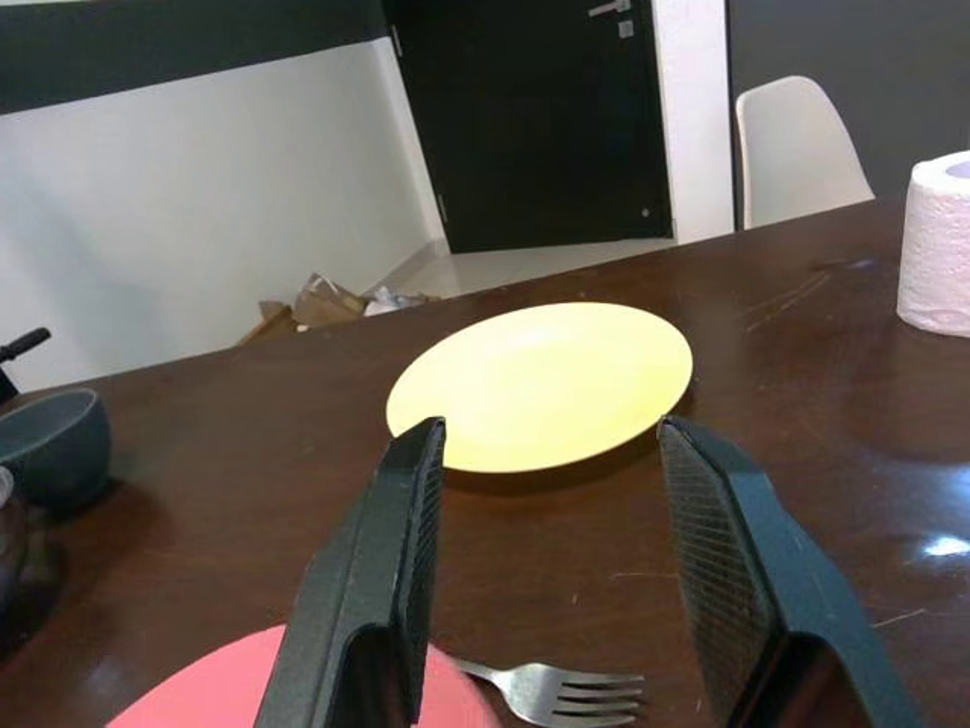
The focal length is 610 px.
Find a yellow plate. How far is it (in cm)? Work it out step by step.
Pixel: (537, 387)
Opposite edges: (386, 415), (692, 359)
Apparent span = sqrt((692 - 386)^2 + (415 - 359)^2) = 311 px
Physical span: about 20.3 cm
Distance from the camera = focal length * physical span / apparent span = 610 * 20.3 / 311 = 39.8 cm
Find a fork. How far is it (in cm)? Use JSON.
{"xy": [547, 696], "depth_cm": 22.6}
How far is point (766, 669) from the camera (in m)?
0.069
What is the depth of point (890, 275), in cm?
45.4
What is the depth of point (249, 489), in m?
0.411
